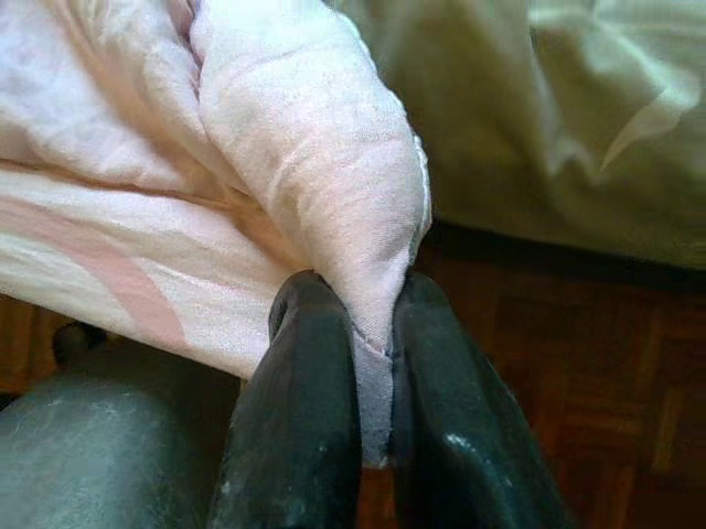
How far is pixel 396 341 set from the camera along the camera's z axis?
7.0cm

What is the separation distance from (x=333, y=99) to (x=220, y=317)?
0.225 ft

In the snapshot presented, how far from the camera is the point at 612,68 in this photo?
8.37 inches

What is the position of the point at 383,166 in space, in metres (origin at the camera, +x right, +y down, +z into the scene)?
(0.007, -0.018, 0.086)

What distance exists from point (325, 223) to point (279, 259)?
4.1cm

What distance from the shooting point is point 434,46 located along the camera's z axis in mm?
207

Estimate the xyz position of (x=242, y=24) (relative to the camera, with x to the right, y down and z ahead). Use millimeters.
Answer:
(-29, -63, 118)

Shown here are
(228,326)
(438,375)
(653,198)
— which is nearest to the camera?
(438,375)

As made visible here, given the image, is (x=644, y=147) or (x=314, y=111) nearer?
(x=314, y=111)

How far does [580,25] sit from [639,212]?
130mm

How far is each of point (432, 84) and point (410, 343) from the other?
0.607 ft

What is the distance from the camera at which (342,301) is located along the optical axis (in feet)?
0.25

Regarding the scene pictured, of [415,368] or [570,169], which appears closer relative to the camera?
[415,368]

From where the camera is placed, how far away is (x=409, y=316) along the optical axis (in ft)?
0.23

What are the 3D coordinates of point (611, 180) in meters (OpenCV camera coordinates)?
(0.151, -0.044, 0.249)

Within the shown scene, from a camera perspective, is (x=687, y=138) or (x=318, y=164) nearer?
(x=318, y=164)

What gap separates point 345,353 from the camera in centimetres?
6.4

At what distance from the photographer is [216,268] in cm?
13.2

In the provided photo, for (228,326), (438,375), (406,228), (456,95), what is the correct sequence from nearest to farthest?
1. (438,375)
2. (406,228)
3. (228,326)
4. (456,95)

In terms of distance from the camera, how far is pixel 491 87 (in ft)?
0.71

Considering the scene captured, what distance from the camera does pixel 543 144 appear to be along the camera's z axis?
0.24m

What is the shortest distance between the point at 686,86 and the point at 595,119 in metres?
0.04
